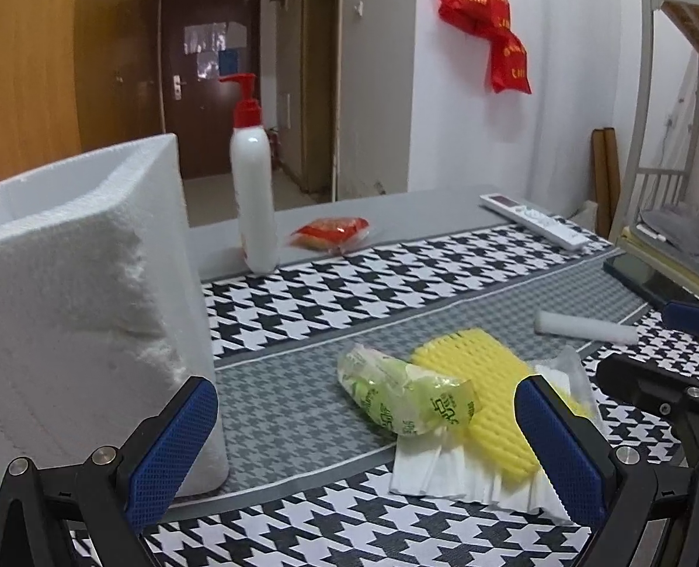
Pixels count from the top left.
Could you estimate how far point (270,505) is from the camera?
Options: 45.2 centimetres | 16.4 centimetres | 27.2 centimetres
16.4 centimetres
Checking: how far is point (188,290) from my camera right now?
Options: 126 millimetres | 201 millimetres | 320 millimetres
201 millimetres
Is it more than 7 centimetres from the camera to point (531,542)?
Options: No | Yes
Yes
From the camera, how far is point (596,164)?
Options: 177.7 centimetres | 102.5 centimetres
177.7 centimetres
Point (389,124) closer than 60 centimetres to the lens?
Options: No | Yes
No
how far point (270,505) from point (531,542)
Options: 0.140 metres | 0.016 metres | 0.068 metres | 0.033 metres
0.140 metres
